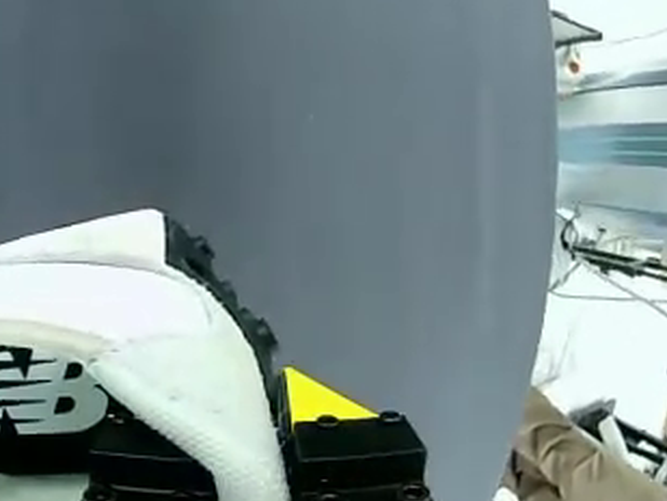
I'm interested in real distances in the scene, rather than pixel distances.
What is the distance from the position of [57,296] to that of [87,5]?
0.335 metres

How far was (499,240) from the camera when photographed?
0.509m

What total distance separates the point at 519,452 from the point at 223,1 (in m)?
1.676

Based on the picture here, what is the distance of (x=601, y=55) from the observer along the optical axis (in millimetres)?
1040

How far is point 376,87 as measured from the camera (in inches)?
16.19

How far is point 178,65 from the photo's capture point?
337 millimetres

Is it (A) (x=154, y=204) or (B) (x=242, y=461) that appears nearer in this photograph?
(B) (x=242, y=461)

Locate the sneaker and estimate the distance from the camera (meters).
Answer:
(3, 318), 0.071 meters

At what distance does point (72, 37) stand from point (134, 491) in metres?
0.359

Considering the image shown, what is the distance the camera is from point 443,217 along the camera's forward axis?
0.468 m

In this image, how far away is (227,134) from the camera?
365mm

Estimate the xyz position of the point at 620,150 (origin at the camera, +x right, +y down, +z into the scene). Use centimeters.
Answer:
(51.9, -15.7, 68.3)

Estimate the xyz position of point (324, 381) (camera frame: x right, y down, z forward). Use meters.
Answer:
(-0.006, 0.132, 0.449)

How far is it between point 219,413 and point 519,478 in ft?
5.911

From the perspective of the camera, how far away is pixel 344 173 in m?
0.413

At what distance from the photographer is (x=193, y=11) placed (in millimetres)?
332

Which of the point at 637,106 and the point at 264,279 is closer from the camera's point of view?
the point at 264,279

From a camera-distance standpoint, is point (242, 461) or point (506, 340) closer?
point (242, 461)
